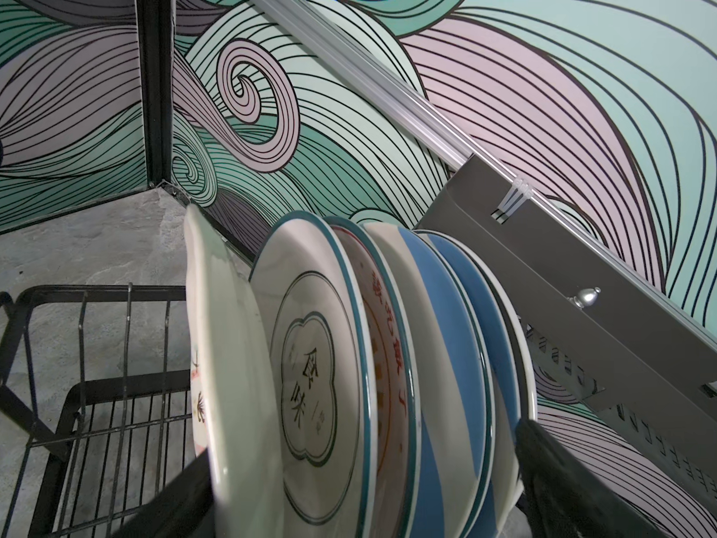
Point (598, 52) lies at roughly two hundred forty-nine millimetres from the camera.
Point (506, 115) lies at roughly three hundred seven millimetres from the camera.
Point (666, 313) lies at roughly two hundred seventy-seven millimetres from the camera.
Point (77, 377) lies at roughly three hundred ninety-eight millimetres from the camera.
